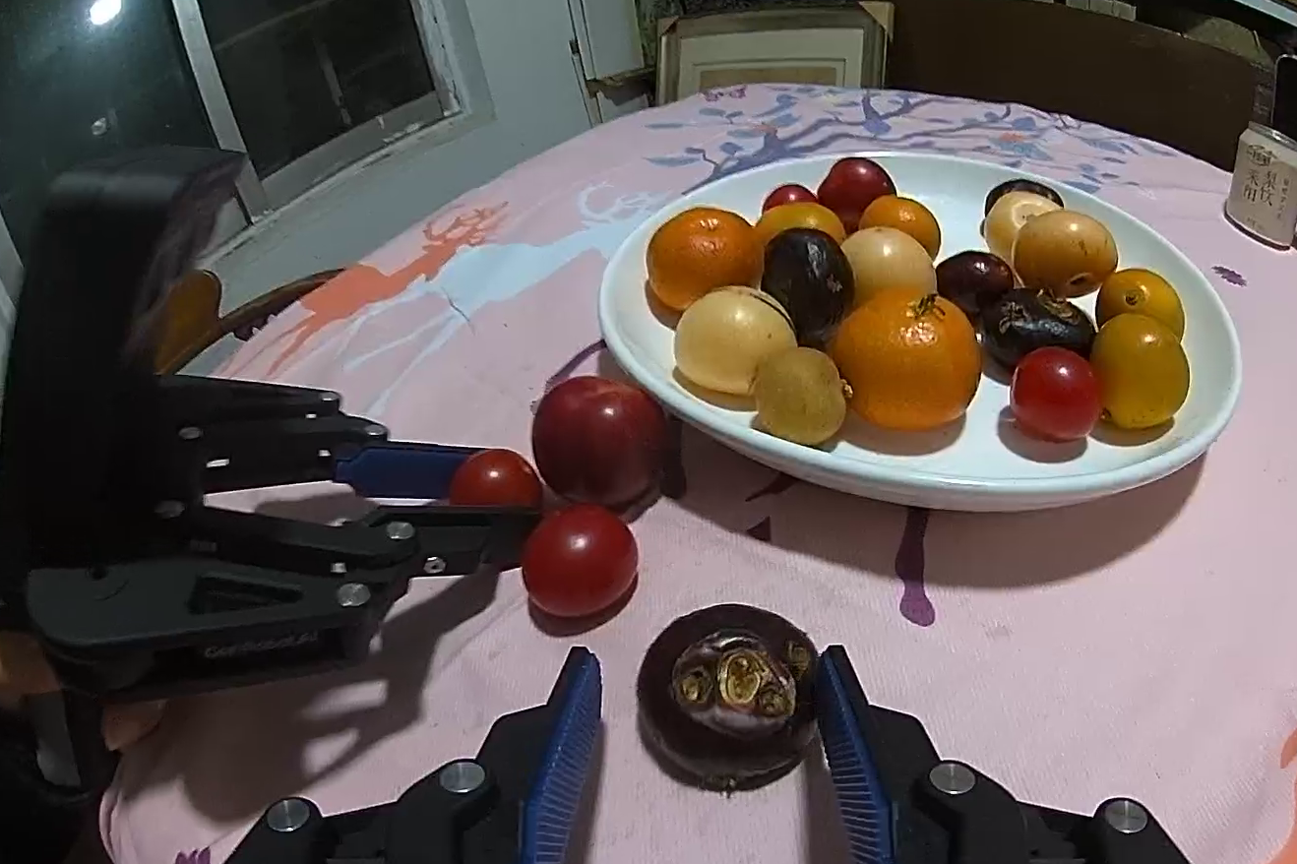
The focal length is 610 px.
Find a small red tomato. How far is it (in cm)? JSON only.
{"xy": [583, 561], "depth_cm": 15.0}
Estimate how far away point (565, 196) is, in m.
0.379
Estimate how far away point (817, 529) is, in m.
0.170
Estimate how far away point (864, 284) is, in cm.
20.1
